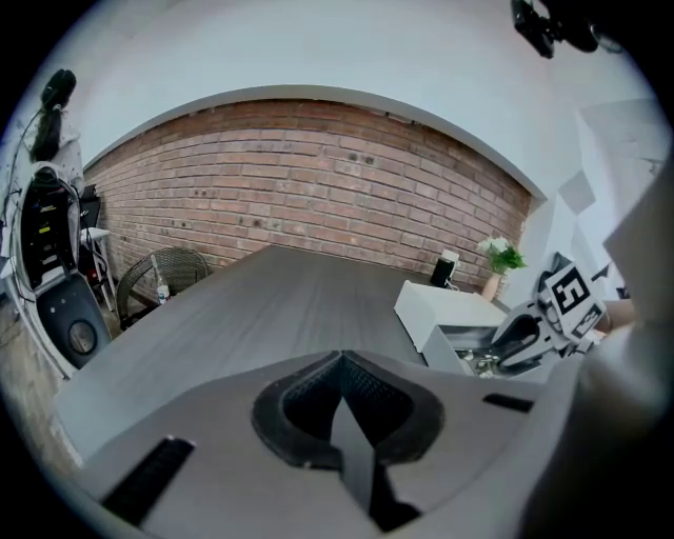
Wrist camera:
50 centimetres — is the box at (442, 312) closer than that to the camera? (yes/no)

Yes.

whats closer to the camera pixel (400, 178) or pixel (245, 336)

pixel (245, 336)

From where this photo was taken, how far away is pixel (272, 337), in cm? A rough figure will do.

23

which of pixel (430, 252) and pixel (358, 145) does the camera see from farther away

pixel (430, 252)

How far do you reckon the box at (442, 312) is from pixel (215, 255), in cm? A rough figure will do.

100

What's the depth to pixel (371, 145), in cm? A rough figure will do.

56

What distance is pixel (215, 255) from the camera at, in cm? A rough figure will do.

73

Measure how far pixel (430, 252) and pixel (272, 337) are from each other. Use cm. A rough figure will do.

76

